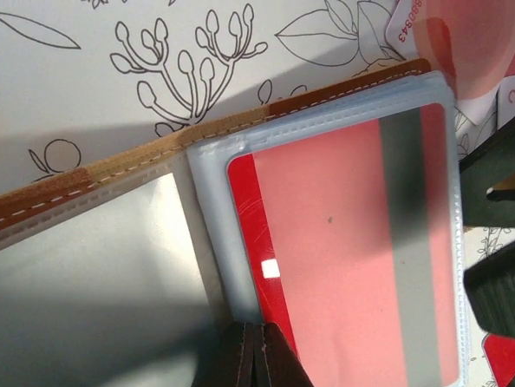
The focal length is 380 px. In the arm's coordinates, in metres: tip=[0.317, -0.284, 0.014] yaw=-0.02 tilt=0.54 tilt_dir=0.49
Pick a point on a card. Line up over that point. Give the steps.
Card: pixel (431, 26)
Spot straight below the gripper: (243, 331)
Offset right in the image ~ 0.063 m
Offset up in the image ~ 0.083 m
Image right, in the arm's axes = (cos(yaw), sin(yaw)) = (cos(-0.02), sin(-0.02)) = (1.000, -0.020)
Image up, in the arm's axes = (-sin(yaw), cos(yaw)) = (0.020, 1.000)
Move = offset right * image right + offset up * image up = 0.063 * (1.000, -0.020) + 0.083 * (0.020, 1.000) = (0.065, 0.082) m
Goal = tip + move = (0.317, -0.284) + (0.065, 0.082) = (0.382, -0.202) m
Length of the move = sqrt(0.065**2 + 0.082**2) = 0.105 m
Already lined up (within 0.02 m)? 0.105 >= 0.02, so no
